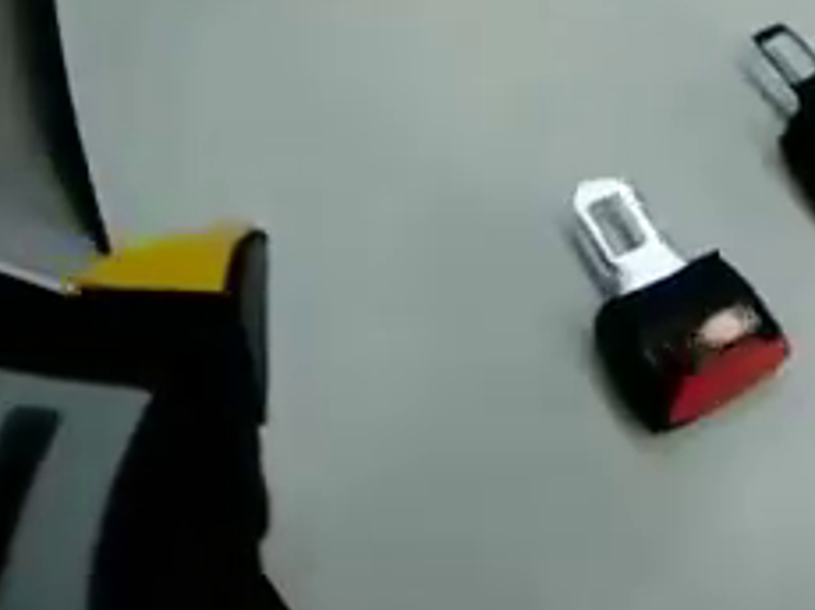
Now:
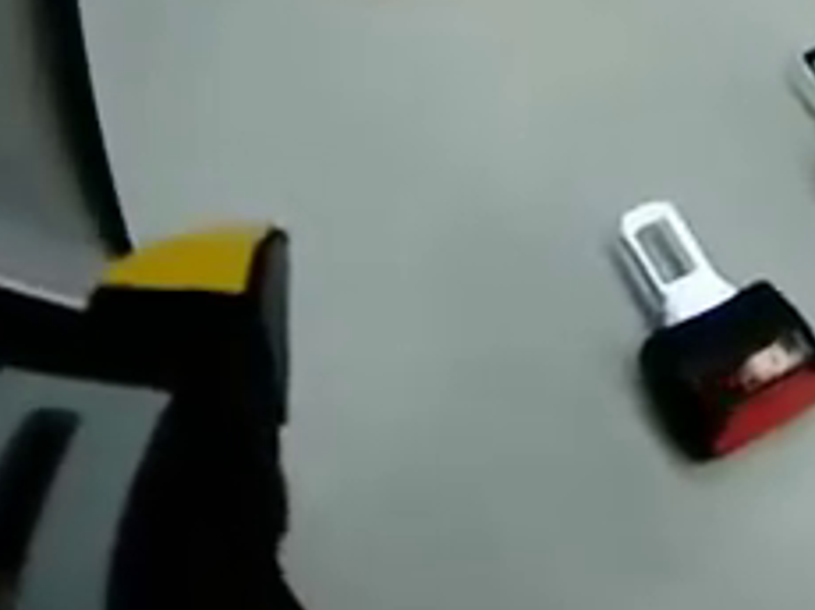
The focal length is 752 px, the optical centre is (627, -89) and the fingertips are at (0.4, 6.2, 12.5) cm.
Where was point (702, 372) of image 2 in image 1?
[655, 343]
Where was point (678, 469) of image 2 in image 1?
[636, 442]
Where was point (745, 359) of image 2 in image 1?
[696, 329]
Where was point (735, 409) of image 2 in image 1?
[688, 379]
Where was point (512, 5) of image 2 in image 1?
out of view
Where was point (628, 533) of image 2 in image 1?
[593, 514]
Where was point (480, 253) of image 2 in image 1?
[442, 234]
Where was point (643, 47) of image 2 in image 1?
[597, 33]
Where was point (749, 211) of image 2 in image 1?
[700, 186]
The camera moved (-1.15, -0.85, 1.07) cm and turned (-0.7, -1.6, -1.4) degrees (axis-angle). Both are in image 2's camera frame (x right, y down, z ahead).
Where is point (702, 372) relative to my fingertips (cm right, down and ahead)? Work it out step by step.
Same point in image 1: (655, 343)
Lens distortion: too large to triangulate
Depth ≈ 18.7 cm
Right of the camera ≈ 2.2 cm
Down from the camera ≈ 13.3 cm
From the fingertips = (right, down, depth) - fingertips = (2.2, 13.3, 18.7) - (0.4, 6.2, 12.5) = (1.8, 7.1, 6.2) cm
Between the fingers? no
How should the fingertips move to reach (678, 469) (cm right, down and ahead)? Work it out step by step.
Same point in image 1: (636, 442)
Lens distortion: too large to triangulate
Depth ≈ 18.6 cm
Right of the camera ≈ 1.6 cm
Down from the camera ≈ 17.4 cm
From the fingertips = (right, down, depth) - fingertips = (1.6, 17.4, 18.6) - (0.4, 6.2, 12.5) = (1.2, 11.2, 6.1) cm
Between the fingers? no
